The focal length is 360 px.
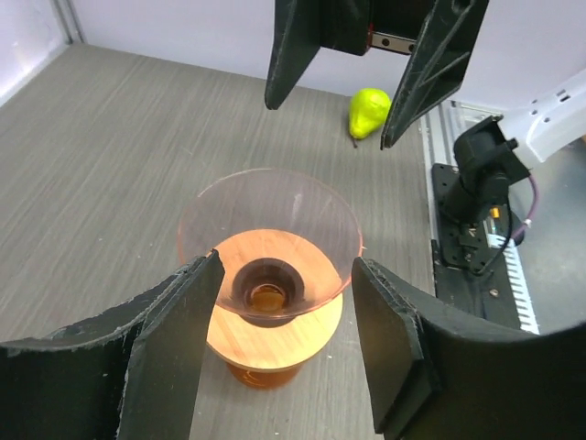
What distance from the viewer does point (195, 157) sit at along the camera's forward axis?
0.560 meters

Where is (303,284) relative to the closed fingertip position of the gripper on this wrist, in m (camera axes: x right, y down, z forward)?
(0.011, 0.032, 0.141)

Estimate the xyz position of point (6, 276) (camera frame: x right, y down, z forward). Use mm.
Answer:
(-332, 63, 412)

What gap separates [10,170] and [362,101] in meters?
0.545

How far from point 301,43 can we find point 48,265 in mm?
390

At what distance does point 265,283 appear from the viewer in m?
0.300

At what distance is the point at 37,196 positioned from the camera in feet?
1.586

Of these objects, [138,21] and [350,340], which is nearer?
[350,340]

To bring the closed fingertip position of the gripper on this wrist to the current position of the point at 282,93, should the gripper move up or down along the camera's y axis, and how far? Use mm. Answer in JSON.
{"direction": "up", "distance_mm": 106}

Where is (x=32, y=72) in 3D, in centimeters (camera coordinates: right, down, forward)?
(-47.5, -27.0, 64.5)

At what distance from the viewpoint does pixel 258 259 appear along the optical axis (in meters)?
0.300

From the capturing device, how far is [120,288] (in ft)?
1.373

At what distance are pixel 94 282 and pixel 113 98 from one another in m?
0.364

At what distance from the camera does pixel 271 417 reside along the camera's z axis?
356 mm

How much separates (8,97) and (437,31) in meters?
0.699

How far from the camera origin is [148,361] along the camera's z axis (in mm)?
80

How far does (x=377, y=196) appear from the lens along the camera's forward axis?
555mm

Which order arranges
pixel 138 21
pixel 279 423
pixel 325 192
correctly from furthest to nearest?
pixel 138 21 → pixel 279 423 → pixel 325 192

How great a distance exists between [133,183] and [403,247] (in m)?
0.394

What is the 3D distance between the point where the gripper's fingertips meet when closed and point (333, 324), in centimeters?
14.2

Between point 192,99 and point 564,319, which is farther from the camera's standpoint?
point 192,99

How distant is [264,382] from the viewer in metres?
0.371

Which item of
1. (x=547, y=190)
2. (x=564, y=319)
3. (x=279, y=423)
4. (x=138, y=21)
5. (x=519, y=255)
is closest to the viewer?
(x=279, y=423)

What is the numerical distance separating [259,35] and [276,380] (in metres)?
0.604

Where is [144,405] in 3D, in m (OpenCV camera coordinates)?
(-0.032, 0.040, 0.077)

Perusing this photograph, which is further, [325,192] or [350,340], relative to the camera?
[350,340]

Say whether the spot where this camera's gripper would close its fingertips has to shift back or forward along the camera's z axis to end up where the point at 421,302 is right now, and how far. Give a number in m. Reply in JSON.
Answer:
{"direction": "back", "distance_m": 0.053}
